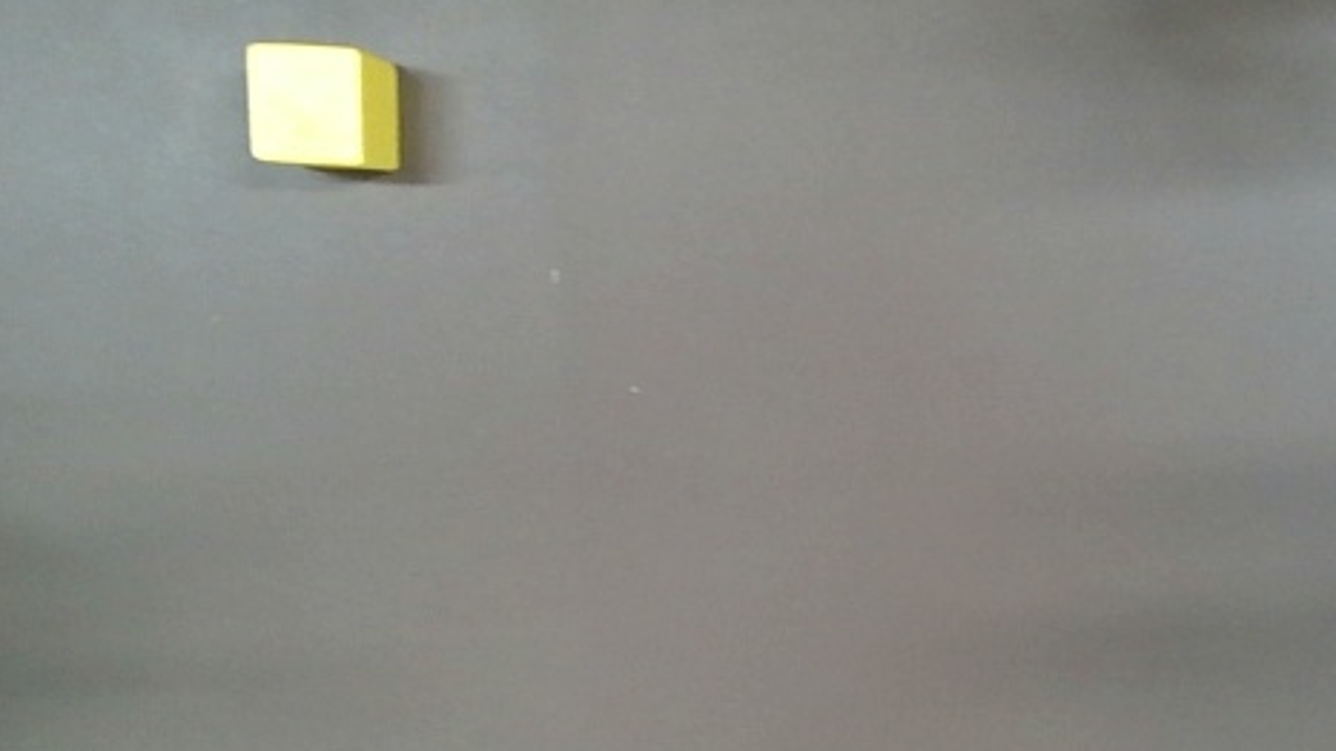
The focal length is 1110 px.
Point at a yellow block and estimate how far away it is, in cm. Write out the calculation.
Location: (319, 101)
Endpoints: (250, 107), (397, 107)
Size in pixels = 397 − 250 = 147 px
Actual size ≈ 6.3 cm
Distance = focal length × actual size ÷ size in pixels = 1110 × 6.3 ÷ 147 = 47.6 cm
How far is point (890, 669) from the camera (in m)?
0.588
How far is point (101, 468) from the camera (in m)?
0.569
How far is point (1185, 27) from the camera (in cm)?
51.3
